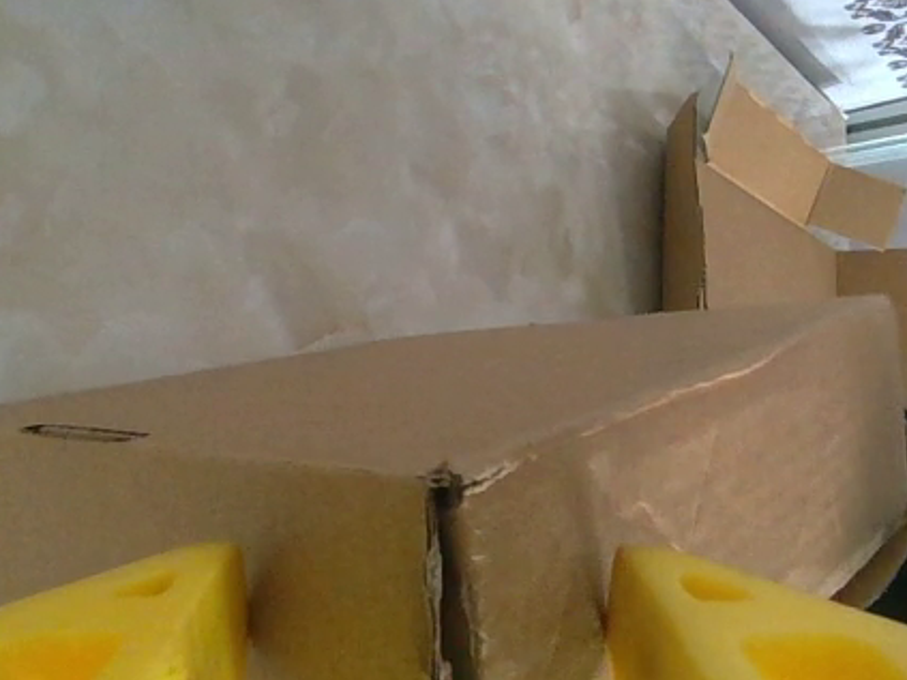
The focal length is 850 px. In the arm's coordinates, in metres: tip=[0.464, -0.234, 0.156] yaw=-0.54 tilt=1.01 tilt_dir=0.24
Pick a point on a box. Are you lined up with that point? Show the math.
Box: pixel (427, 498)
Going straight down, the gripper lands at: (428, 587)
Error right in the image ~ -0.013 m
Error up in the image ~ 0.011 m
Image right, in the arm's axes = (cos(yaw), sin(yaw)) = (cos(-0.54), sin(-0.54)) = (0.858, -0.514)
Image up, in the arm's axes = (-sin(yaw), cos(yaw)) = (0.514, 0.858)
Move = error right * image right + error up * image up = -0.013 * (0.858, -0.514) + 0.011 * (0.514, 0.858) = (-0.005, 0.016) m
Goal = tip + move = (0.464, -0.234) + (-0.005, 0.016) = (0.459, -0.218) m
Length of the move = sqrt((-0.005)**2 + 0.016**2) = 0.017 m
Lined up (within 0.02 m)? 0.017 < 0.02, so yes
